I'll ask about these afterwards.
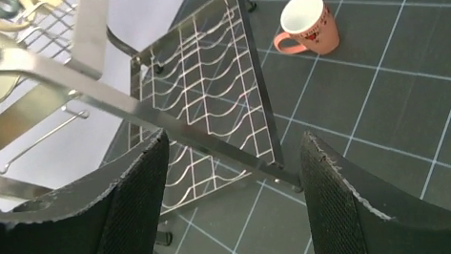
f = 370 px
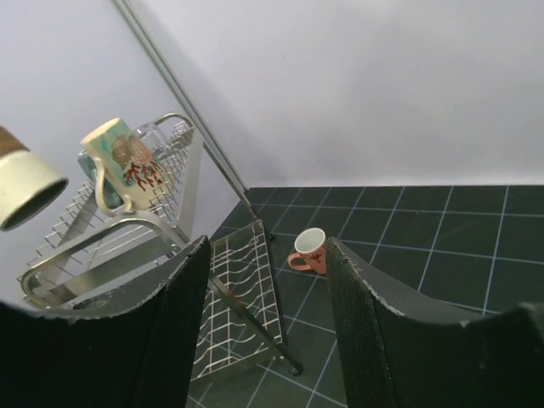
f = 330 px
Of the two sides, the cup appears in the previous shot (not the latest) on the right.
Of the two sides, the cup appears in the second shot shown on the left.
